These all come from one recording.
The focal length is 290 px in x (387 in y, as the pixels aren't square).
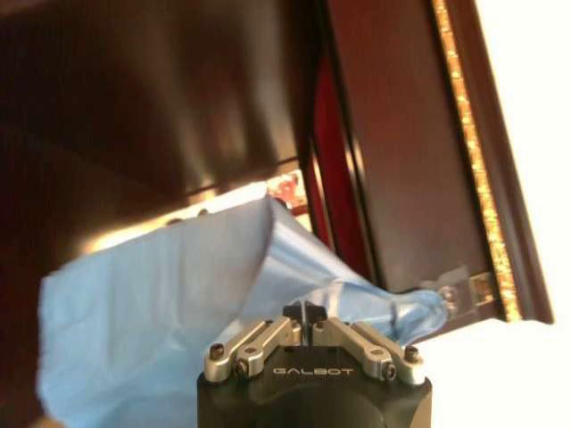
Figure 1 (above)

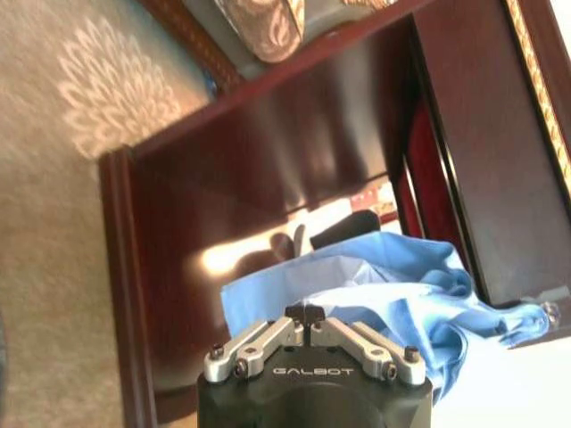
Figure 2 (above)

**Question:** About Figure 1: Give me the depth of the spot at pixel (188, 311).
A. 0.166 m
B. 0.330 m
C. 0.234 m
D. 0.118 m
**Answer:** B

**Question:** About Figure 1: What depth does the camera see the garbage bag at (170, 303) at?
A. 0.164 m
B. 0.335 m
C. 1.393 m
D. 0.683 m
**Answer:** B

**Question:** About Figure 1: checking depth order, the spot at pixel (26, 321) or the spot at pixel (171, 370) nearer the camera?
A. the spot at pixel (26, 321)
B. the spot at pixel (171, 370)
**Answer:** B

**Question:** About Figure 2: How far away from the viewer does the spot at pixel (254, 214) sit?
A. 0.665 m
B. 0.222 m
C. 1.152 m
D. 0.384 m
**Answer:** C

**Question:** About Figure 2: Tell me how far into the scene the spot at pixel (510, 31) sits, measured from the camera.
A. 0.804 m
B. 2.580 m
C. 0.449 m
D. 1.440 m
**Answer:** C

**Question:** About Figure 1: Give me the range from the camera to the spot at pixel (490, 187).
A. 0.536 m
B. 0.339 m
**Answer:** B

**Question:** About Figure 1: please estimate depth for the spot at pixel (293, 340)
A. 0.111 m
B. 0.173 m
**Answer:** B

